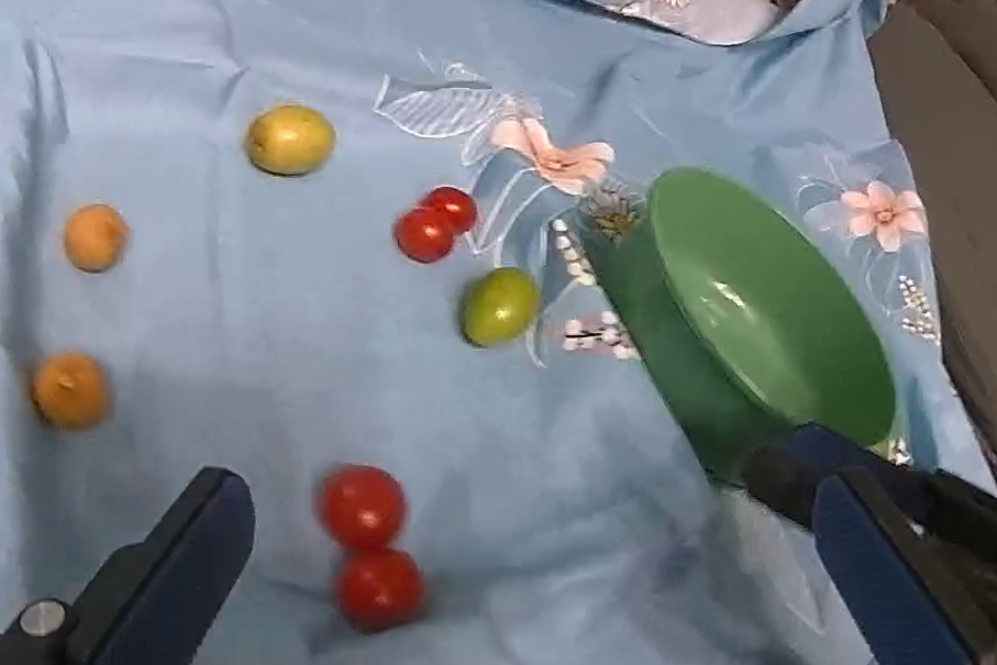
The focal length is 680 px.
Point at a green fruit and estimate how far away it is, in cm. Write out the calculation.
Position in the image: (499, 305)
Edges: (462, 330), (534, 285)
Apparent size = √((534 - 462)² + (330 - 285)²) = 85 px
Actual size ≈ 4.2 cm
Depth = focal length · actual size / apparent size = 680 · 4.2 / 85 = 33.6 cm
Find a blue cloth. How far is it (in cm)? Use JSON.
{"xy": [54, 12], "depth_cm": 26.7}
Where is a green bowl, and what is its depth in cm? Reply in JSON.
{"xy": [756, 344], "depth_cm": 47.0}
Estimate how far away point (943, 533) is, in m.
0.20
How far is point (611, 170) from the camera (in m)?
0.53
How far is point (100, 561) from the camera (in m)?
0.17
